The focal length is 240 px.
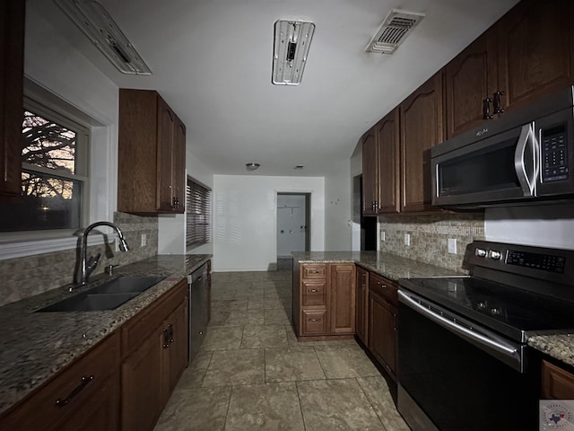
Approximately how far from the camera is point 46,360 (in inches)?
27.3

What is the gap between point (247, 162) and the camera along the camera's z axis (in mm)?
4422

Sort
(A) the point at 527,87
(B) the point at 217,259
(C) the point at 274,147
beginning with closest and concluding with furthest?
(A) the point at 527,87, (C) the point at 274,147, (B) the point at 217,259

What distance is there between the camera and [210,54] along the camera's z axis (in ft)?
4.92

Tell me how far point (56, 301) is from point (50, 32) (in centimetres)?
147

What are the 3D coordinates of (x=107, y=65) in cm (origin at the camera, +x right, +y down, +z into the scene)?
(-124, -104, 164)

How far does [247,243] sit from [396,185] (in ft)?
13.7

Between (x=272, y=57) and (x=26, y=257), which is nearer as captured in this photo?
(x=26, y=257)

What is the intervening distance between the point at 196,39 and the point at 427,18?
1256 mm

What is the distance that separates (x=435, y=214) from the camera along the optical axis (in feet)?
6.73

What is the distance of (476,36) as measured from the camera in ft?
4.42

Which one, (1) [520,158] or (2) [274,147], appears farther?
(2) [274,147]

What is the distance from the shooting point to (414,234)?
93.2 inches

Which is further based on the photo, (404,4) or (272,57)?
(272,57)

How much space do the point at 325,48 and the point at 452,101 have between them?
0.89 metres

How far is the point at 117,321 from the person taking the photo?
0.98 m

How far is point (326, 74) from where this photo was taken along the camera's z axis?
1.70 m

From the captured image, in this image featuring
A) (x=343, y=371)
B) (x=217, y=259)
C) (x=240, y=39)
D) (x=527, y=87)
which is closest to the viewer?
(x=527, y=87)

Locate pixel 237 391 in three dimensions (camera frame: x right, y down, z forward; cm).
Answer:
(-37, 131, 176)

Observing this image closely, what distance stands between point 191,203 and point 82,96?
8.75 ft

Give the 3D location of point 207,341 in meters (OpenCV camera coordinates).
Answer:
(-0.82, 1.31, 2.46)

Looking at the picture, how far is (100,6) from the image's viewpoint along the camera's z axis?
1.15 meters

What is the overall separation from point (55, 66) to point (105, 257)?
127 centimetres
